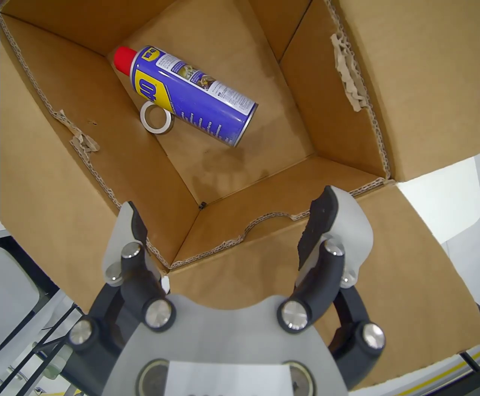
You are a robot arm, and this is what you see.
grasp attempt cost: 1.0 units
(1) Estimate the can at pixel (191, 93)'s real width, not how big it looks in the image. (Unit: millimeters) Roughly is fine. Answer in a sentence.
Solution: The estimated width of the can at pixel (191, 93) is 62 mm.
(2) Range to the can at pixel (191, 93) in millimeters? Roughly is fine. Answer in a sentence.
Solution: The z-distance from the camera to the can at pixel (191, 93) is 212 mm.
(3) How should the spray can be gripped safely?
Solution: Grip it gently around the middle of its body, without squeezing hard or pressing on the cap.
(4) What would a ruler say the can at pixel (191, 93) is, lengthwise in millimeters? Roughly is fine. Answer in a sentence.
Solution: The length of the can at pixel (191, 93) is about 195 mm.
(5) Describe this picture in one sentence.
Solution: A robot gripper is held over an open cardboard box that contains a blue and yellow spray can with a red cap and a small whitish ring.
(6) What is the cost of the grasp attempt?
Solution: The grasp attempt costs 1.0 units.
